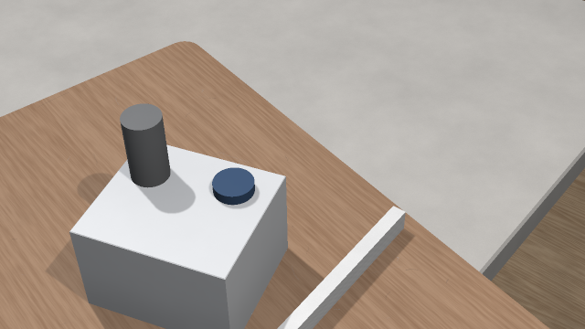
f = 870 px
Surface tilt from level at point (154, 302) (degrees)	90°
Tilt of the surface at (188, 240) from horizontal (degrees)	0°
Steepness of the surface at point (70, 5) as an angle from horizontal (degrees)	0°
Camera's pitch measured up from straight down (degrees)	48°
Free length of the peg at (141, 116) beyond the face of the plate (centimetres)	5 cm
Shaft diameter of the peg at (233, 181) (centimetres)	3 cm
